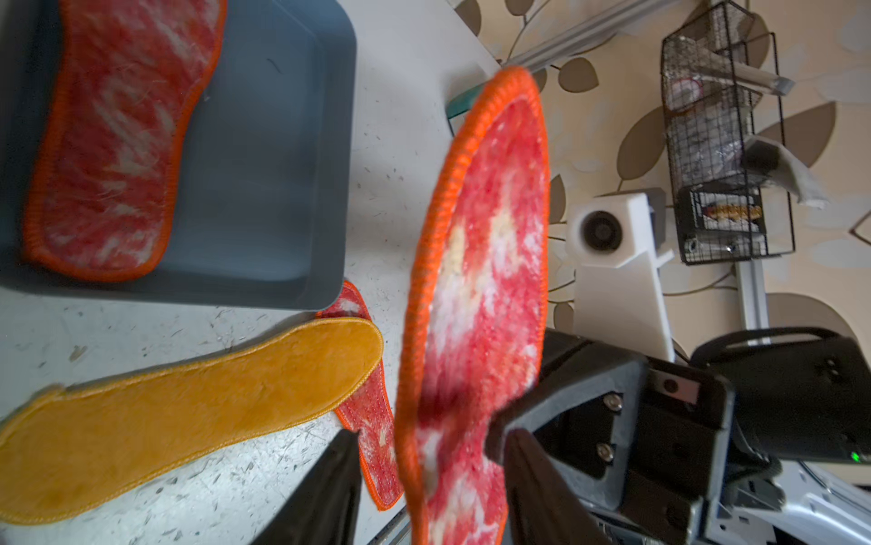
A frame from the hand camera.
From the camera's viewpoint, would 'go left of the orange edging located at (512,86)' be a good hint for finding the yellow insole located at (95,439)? Yes.
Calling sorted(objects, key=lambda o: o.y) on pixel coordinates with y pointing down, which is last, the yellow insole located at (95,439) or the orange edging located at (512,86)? The yellow insole.
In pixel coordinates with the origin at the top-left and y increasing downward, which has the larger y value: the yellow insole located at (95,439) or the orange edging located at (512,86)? The yellow insole.
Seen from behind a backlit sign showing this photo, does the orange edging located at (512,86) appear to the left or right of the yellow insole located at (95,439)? Left.
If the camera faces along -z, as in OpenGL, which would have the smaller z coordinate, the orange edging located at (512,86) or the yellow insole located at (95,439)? The yellow insole.
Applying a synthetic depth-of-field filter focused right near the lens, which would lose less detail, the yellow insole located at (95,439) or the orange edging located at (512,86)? The orange edging.
